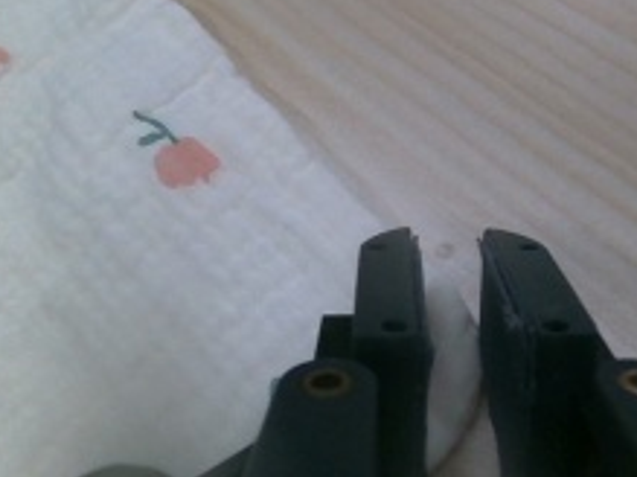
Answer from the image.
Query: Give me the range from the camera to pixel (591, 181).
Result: 0.11 m.
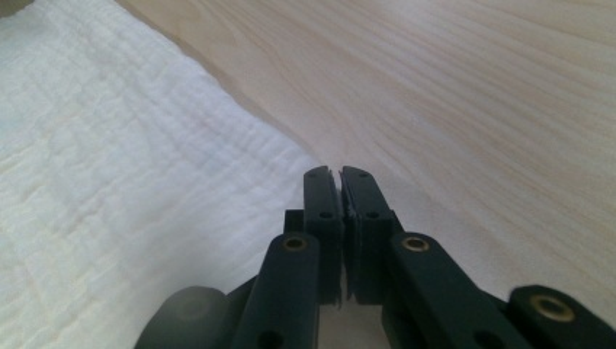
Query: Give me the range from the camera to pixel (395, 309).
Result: 0.07 m.
